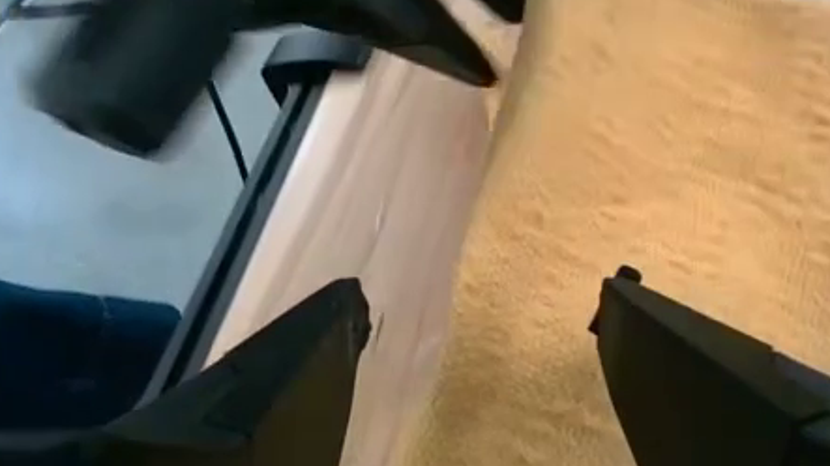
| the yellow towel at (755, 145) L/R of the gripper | right |
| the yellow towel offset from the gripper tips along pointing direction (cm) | 8 |
